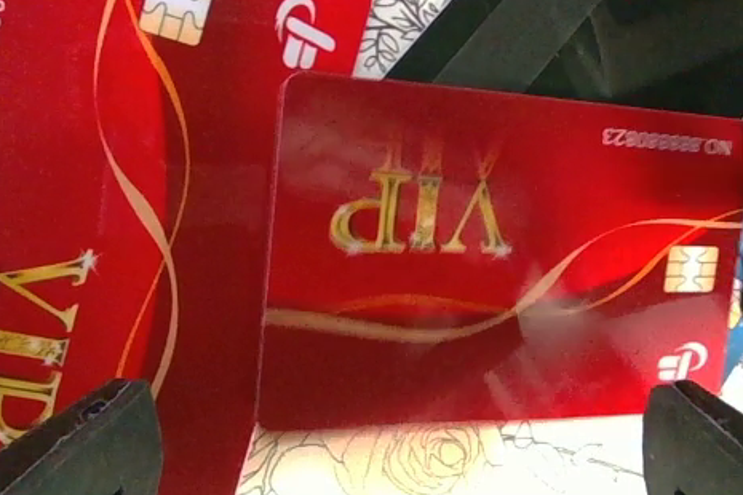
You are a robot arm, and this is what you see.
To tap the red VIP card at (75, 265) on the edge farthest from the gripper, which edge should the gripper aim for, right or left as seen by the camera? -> left
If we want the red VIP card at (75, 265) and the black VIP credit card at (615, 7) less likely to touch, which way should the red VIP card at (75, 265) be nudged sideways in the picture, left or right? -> left
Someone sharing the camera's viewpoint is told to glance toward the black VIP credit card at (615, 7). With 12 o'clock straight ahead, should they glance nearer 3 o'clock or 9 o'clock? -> 3 o'clock
